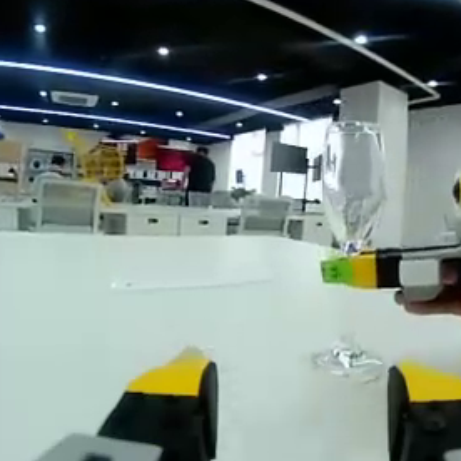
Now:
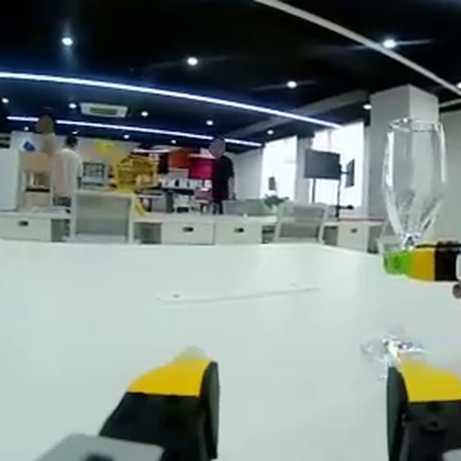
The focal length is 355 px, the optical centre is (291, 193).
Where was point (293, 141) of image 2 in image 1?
[261, 134]
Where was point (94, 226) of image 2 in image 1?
[60, 216]
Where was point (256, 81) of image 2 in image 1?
[227, 73]
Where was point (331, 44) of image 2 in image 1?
[303, 38]
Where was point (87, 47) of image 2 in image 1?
[60, 34]
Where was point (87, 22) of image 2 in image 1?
[63, 10]
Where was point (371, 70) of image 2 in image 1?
[342, 66]
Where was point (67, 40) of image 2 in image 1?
[40, 27]
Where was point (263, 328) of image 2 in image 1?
[215, 317]
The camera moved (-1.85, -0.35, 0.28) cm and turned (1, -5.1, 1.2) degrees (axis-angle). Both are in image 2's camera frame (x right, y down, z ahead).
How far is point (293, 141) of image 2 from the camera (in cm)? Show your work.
Match in image 1: (261, 134)
Lens distortion: small
Corrected for the turn = (261, 134) rotated by (-1, 5.1, -1.2) degrees = (292, 141)
Parallax in x = 292 - 293 = -1 px, too small to triangulate
Depth: about 576.1 cm
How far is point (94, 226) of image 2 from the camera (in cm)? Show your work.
Match in image 1: (60, 216)
Lens distortion: too large to triangulate
Depth: about 207.0 cm
